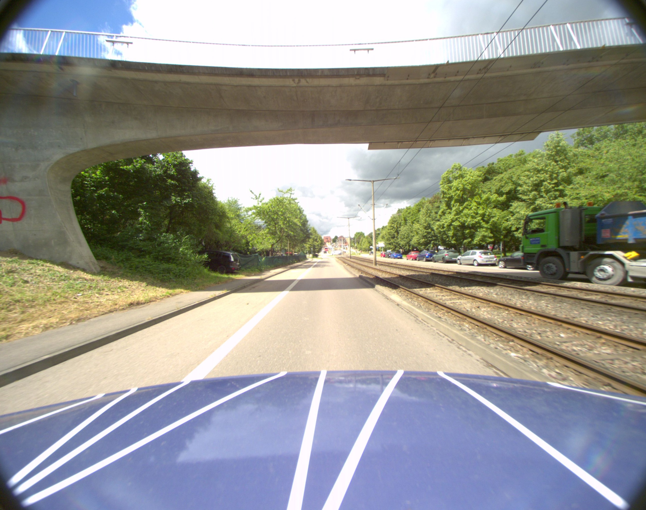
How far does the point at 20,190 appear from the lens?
8.39 meters

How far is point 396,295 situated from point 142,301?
8392mm

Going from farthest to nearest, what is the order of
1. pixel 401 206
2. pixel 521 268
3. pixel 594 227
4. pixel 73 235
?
pixel 401 206 → pixel 521 268 → pixel 73 235 → pixel 594 227

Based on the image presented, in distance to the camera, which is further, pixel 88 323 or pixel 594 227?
pixel 594 227

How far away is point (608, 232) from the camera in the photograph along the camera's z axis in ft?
29.5

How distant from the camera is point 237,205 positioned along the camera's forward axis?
165 feet

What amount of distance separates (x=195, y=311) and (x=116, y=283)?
4.44 m

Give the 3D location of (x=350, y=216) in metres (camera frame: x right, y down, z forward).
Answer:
(6.57, -10.28, 56.27)

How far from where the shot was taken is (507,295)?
750 cm

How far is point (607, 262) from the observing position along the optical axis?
8.15 m

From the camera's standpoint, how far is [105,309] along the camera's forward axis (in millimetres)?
6448

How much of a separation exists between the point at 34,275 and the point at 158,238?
20.8ft

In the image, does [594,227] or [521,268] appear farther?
[521,268]

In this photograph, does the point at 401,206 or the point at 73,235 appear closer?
the point at 73,235

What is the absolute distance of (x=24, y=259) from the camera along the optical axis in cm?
855

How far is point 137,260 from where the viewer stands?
496 inches

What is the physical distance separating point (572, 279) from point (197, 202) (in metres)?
19.9

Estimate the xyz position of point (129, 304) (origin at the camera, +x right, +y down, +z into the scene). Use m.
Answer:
(-6.03, 1.47, 7.04)

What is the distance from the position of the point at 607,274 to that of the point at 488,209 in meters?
21.4

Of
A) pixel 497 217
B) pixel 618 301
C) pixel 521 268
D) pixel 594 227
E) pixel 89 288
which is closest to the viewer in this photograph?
pixel 618 301

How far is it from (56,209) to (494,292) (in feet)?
54.4

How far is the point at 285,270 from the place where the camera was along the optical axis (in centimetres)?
2284

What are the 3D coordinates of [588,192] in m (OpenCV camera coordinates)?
(17.84, -4.37, 15.35)
